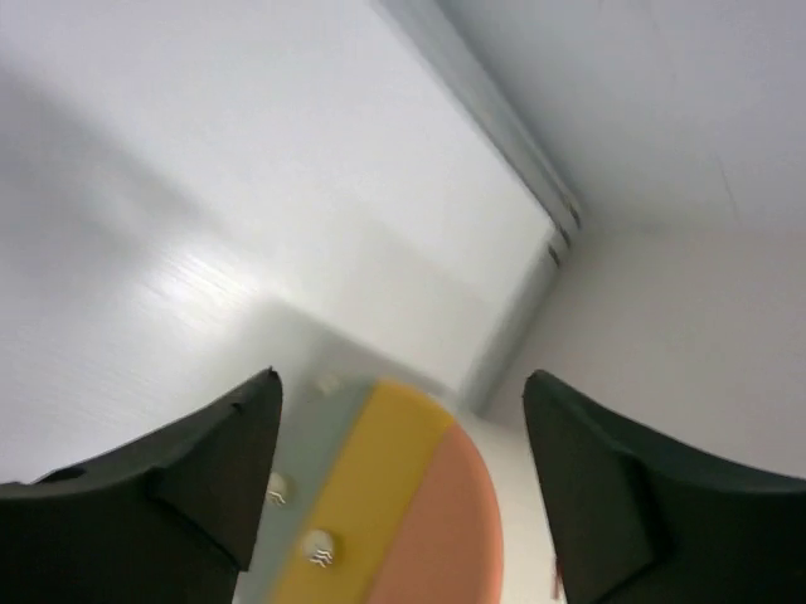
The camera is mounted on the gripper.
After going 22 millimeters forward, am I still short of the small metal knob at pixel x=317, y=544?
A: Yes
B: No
B
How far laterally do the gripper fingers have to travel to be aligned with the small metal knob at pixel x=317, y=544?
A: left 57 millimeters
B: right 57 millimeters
A
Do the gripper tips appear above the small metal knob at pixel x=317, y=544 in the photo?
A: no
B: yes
B
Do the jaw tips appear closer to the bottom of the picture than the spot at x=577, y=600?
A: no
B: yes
A
